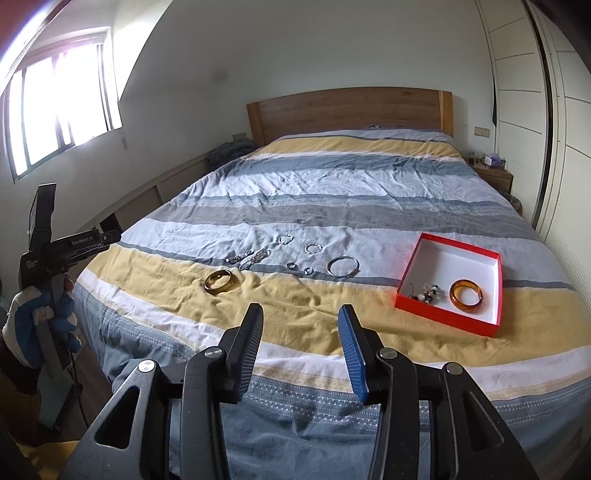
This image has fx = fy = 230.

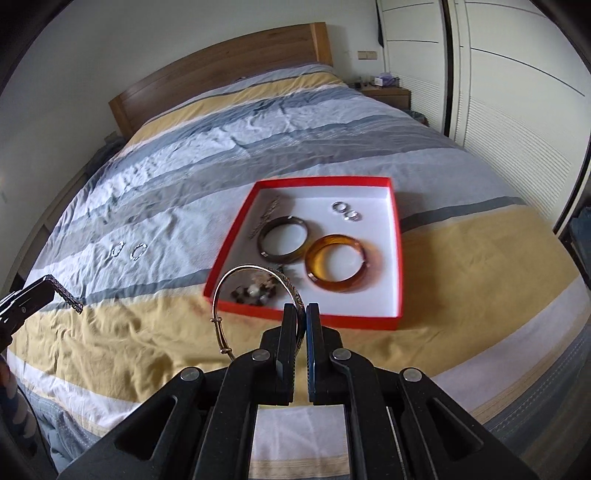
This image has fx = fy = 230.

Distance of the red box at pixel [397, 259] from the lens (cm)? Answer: approximately 22.8 centimeters
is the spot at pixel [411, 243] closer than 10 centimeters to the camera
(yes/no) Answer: no
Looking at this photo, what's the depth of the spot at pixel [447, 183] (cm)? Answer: approximately 32.3 centimeters
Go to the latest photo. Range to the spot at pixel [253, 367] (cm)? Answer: approximately 7.0 centimeters
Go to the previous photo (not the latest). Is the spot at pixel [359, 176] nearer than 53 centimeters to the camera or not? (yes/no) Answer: no
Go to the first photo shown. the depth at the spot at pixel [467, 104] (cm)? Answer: approximately 126.6 centimeters
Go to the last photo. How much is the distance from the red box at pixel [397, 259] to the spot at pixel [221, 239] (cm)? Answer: approximately 24.8 centimeters
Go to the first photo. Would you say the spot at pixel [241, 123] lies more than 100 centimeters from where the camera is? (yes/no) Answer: yes
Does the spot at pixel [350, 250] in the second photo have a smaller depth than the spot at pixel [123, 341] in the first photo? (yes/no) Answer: yes
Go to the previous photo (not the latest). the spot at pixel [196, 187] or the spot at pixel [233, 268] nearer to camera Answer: the spot at pixel [233, 268]
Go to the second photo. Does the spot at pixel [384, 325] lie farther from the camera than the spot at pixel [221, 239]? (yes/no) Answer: no
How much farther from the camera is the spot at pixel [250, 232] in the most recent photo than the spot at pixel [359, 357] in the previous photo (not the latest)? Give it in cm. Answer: 24.6 centimeters
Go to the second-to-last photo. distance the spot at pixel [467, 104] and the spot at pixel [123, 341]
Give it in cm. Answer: approximately 254.8 centimeters
